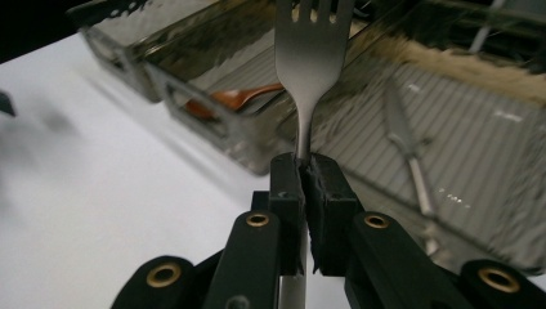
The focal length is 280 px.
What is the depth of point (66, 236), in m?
0.239
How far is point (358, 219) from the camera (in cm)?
6.8
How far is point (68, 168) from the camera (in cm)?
29.0
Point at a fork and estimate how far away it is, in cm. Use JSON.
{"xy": [309, 36], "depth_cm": 8.0}
